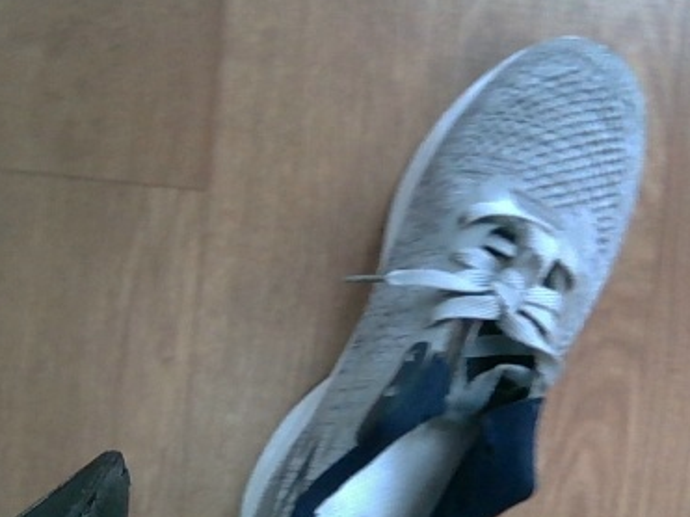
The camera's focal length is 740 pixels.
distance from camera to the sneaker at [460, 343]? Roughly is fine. 242 mm.
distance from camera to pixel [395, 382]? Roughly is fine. 236 mm.
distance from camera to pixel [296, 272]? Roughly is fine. 341 mm.
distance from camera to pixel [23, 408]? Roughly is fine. 340 mm.
